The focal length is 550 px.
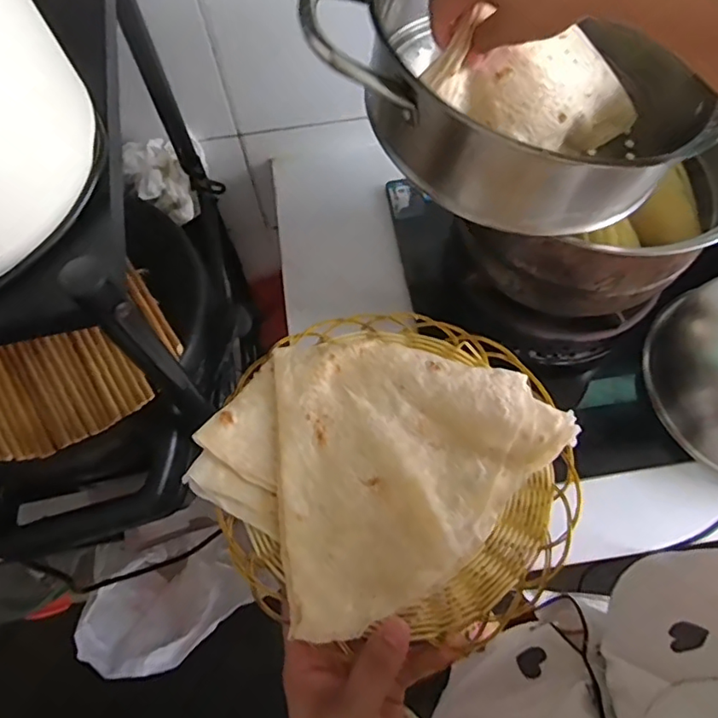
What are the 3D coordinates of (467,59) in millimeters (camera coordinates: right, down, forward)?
(78, -214, 394)

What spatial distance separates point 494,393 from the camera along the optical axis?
0.376m

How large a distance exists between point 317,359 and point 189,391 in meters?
0.140

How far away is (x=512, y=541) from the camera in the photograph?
1.169 feet

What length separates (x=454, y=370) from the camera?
386 millimetres

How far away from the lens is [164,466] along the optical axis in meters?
0.527

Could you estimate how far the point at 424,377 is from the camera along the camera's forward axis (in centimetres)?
37.7

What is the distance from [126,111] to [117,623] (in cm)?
80.1

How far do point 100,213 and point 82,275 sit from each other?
2.72 inches

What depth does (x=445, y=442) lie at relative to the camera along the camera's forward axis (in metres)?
0.373

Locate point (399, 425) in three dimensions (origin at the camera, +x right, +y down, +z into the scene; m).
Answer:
(0.027, 0.044, 0.371)

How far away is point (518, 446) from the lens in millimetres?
367

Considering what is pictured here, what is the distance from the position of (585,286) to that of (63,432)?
1.616 feet

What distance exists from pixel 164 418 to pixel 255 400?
0.199 m

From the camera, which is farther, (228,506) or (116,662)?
(116,662)

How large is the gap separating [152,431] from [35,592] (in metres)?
0.767

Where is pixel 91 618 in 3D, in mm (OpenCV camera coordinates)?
(-438, 425, 905)

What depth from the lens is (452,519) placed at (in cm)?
34.8

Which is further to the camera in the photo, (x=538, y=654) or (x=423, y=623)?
(x=538, y=654)

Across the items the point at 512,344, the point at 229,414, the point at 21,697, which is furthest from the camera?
the point at 21,697

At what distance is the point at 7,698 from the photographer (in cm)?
116.9

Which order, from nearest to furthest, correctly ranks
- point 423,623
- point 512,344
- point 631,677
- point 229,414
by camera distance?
point 631,677, point 423,623, point 229,414, point 512,344

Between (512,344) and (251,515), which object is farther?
(512,344)
